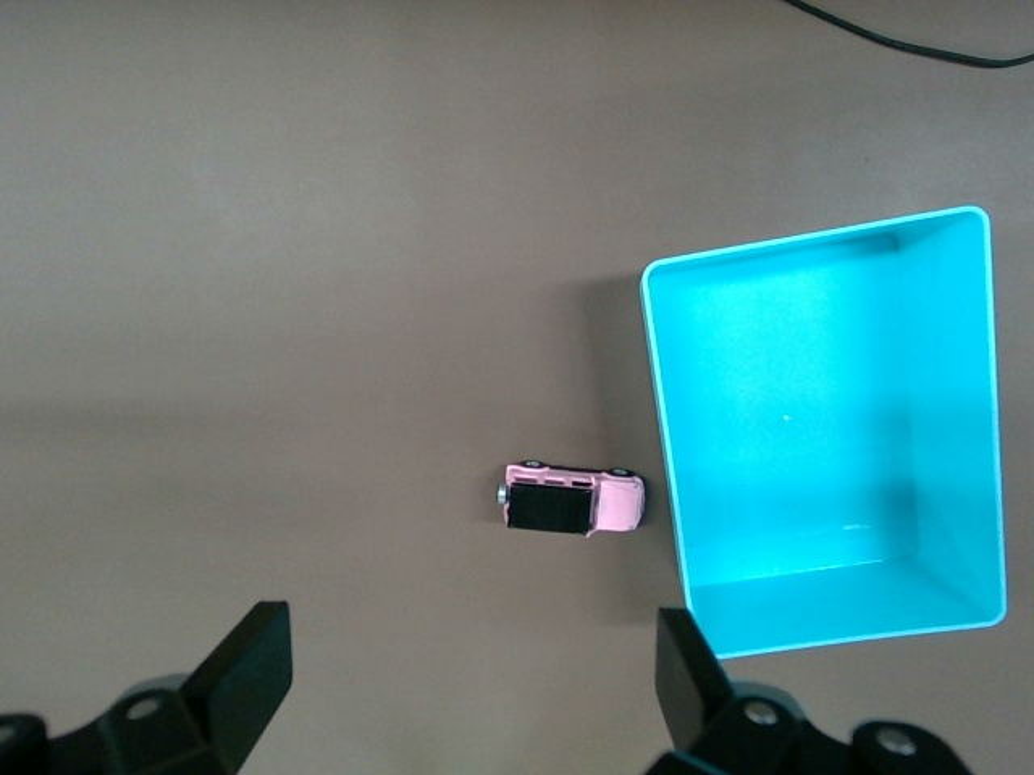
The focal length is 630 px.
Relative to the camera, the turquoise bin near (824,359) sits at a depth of 53.6 centimetres.
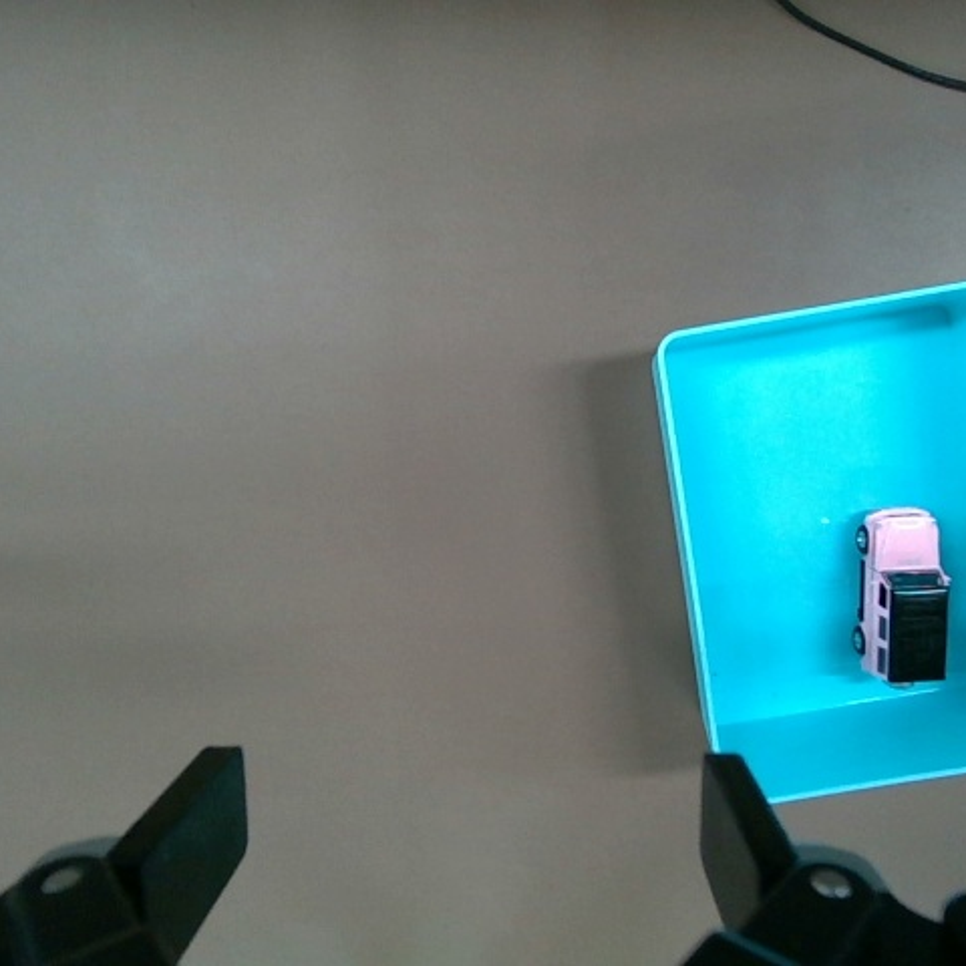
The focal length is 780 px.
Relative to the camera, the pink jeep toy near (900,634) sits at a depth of 52.4 centimetres.
